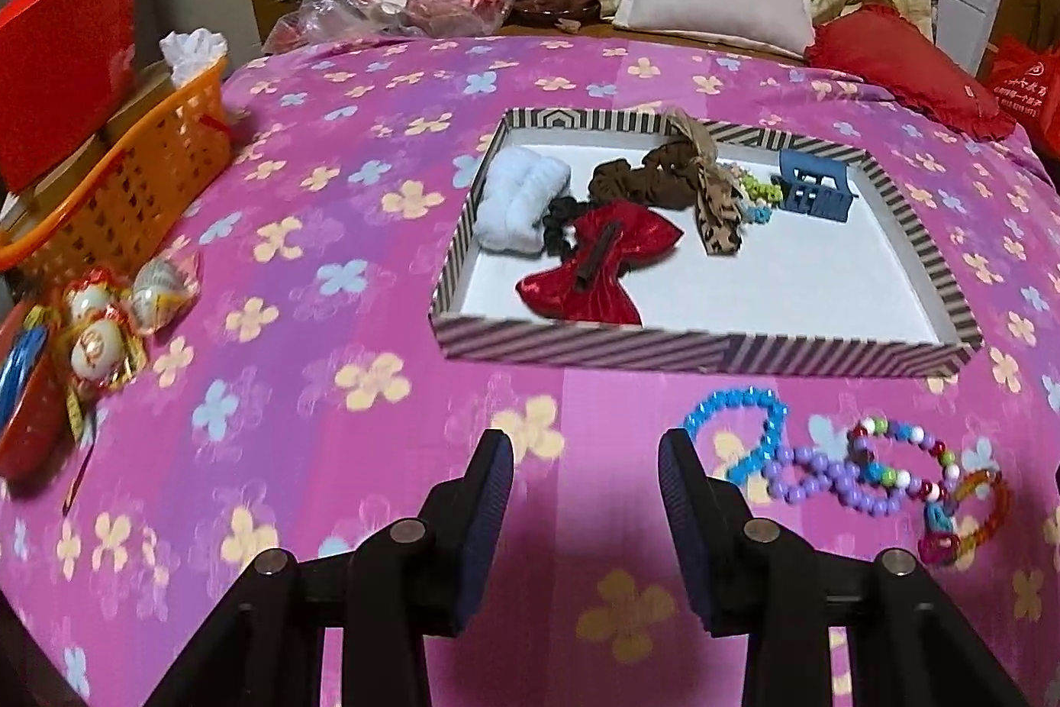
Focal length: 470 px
Question: Where should a highlight box go to cover the blue clip at pixel [816, 188], right or left?
Answer: Right.

Question: In a mirror-image copy of this picture, where would the blue clip at pixel [816, 188] be relative to the brown scrunchie at pixel [649, 176]: right or left?
Answer: Left.

